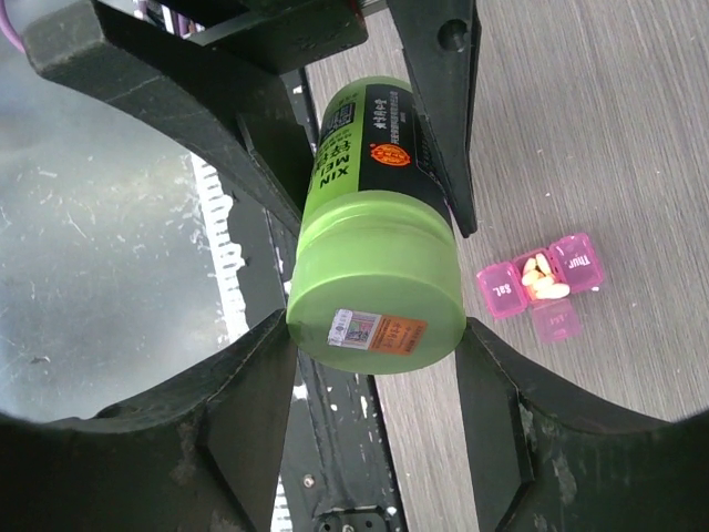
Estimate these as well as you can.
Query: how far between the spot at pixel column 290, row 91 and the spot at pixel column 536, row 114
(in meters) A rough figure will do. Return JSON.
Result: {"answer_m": 0.21}
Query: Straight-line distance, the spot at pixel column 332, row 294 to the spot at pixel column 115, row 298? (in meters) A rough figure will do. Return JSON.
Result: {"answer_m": 0.46}
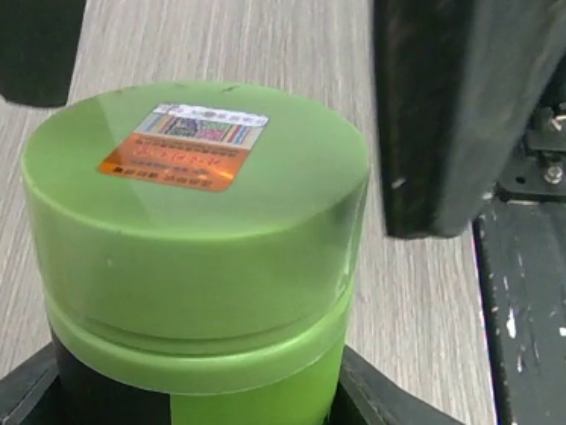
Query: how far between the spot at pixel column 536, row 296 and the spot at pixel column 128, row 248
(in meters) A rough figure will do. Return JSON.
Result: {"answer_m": 0.36}
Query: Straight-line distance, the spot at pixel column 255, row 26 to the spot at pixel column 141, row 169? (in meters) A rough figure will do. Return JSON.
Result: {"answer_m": 0.47}
